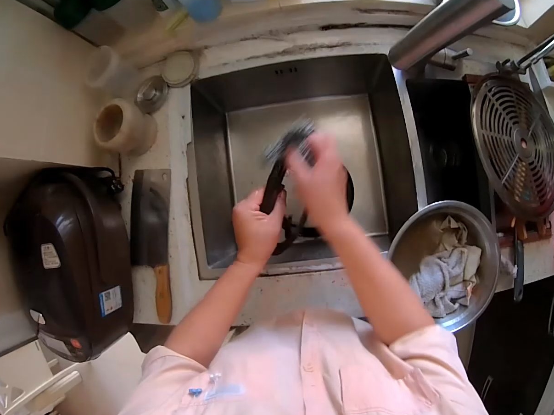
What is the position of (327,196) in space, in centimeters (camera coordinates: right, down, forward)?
(6.1, -1.3, 33.9)

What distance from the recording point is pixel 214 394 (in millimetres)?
230

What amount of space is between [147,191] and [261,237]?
309mm

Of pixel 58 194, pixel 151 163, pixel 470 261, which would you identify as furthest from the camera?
pixel 151 163

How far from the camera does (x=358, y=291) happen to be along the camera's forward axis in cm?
33.6

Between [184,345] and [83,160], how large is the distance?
39.3cm

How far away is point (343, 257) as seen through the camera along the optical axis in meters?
0.340

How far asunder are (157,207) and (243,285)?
0.908 ft

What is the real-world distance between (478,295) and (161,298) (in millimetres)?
626

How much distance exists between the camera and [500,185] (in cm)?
40.0

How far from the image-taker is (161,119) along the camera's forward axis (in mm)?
540

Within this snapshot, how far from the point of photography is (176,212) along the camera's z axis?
527 mm

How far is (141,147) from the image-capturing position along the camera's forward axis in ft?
1.688

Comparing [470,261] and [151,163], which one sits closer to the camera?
[470,261]

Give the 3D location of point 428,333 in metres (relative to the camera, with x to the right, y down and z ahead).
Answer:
(0.188, 0.151, 0.284)

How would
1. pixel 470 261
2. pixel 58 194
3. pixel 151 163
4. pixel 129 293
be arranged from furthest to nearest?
pixel 151 163 > pixel 129 293 > pixel 470 261 > pixel 58 194

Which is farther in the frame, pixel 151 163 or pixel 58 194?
pixel 151 163

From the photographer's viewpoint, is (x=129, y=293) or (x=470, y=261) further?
(x=129, y=293)

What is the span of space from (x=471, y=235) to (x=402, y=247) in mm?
140

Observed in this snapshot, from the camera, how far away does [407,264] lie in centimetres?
46.0

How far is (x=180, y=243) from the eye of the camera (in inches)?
20.68

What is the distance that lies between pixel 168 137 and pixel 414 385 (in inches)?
22.81

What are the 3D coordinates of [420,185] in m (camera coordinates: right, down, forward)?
(0.263, -0.045, 0.469)
